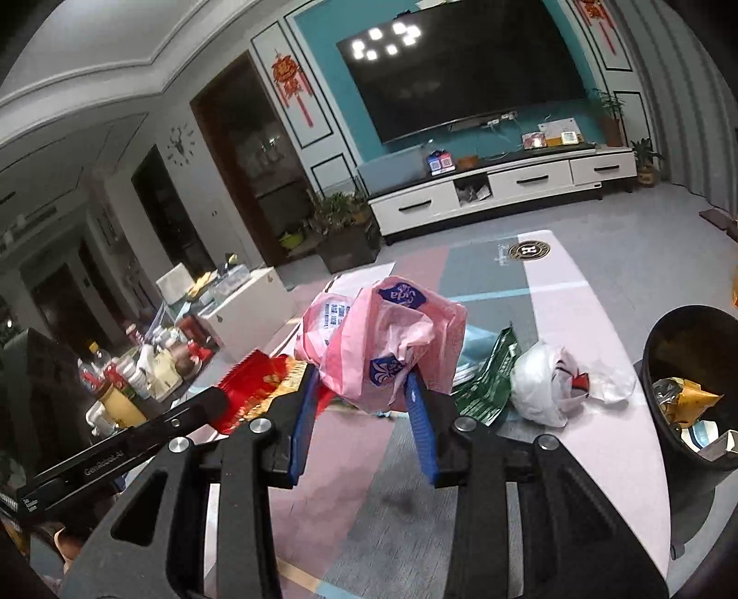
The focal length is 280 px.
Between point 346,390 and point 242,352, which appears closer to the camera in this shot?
point 346,390

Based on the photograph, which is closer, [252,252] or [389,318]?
[389,318]

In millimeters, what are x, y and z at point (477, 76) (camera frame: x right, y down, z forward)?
(752, -1515, 1354)

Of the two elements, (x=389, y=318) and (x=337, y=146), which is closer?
(x=389, y=318)

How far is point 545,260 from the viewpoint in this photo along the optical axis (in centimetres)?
41.1

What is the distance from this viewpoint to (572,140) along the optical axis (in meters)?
1.335

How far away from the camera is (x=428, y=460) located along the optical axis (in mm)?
65

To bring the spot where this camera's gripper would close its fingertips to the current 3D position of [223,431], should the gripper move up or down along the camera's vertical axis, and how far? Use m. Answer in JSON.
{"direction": "down", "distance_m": 0.040}

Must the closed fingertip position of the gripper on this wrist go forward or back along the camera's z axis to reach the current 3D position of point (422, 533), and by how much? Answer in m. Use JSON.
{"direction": "forward", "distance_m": 0.033}

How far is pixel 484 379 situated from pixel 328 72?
231.1 centimetres

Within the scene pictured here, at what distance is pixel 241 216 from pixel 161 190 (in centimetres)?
145.0

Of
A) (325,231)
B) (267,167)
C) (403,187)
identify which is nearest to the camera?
(403,187)

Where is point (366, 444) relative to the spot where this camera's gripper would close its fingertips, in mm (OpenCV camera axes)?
(-1, 102, 120)

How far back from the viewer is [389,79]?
1.528 meters

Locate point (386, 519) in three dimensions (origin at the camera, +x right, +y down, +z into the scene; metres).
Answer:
(0.018, 0.182, 0.185)

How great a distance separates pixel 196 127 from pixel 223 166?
22.20 inches

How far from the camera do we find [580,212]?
52.08 inches

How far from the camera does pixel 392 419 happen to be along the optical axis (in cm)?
26.1

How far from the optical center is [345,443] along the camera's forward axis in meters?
0.261

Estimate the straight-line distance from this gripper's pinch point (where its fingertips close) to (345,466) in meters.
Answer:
0.170

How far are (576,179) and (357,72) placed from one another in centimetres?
167.5

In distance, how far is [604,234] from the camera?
1047 millimetres

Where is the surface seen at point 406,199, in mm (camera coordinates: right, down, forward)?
(270, -680, 1798)

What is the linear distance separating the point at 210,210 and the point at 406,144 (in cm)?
217.5

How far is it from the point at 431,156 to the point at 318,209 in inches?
37.94

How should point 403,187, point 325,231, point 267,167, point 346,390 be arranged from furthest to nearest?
point 267,167
point 325,231
point 403,187
point 346,390

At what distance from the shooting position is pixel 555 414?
17.7 cm
